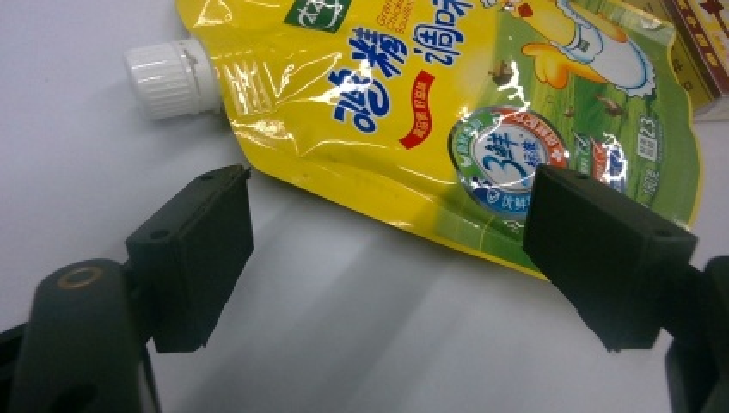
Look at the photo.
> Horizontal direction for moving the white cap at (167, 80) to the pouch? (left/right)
right
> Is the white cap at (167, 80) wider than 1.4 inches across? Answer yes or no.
No.
